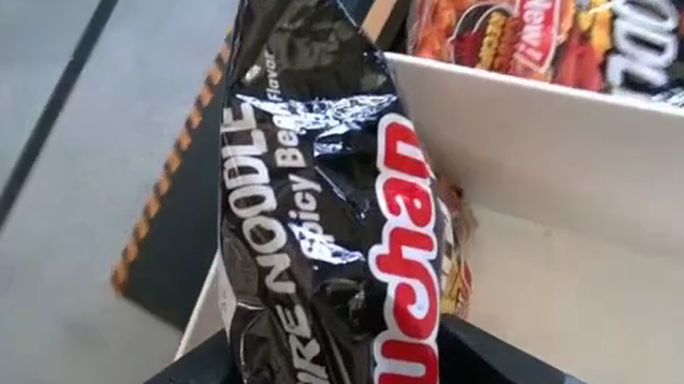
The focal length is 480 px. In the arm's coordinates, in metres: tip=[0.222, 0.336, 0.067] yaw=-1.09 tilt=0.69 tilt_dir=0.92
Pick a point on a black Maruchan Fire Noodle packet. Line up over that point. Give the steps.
Black Maruchan Fire Noodle packet: pixel (333, 258)
Where the gripper would land: (344, 330)
Error right in the picture ≈ 0.009 m (as if seen from straight overhead; perspective puts the point's pixel left of the landing spot)
Error up in the picture ≈ 0.008 m
Picture right, in the arm's axes = (cos(yaw), sin(yaw)) = (cos(-1.09), sin(-1.09)) = (0.462, -0.887)
Picture up, in the arm's axes = (-sin(yaw), cos(yaw)) = (0.887, 0.462)
Move = error right × picture right + error up × picture up = 0.009 × (0.462, -0.887) + 0.008 × (0.887, 0.462) = (0.011, -0.004) m
Goal = tip + move = (0.222, 0.336) + (0.011, -0.004) = (0.233, 0.332) m
Distance to move = √(0.011² + (-0.004)²) = 0.012 m
Already lined up (within 0.02 m)? 0.012 < 0.02, so yes
